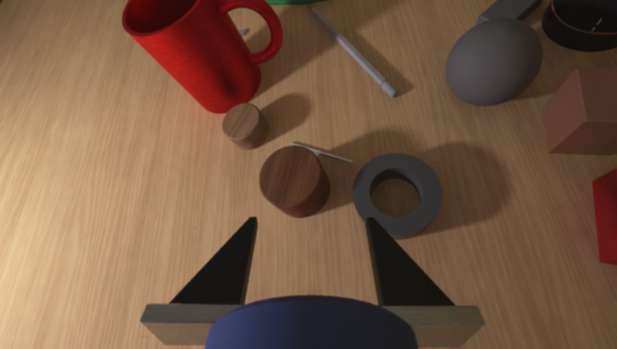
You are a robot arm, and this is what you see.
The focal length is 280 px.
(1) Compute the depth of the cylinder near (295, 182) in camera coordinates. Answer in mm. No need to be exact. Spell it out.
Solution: One hundred eighty-three millimetres.
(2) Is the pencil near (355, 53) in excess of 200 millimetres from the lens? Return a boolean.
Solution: True
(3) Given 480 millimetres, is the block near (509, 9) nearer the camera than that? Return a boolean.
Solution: True
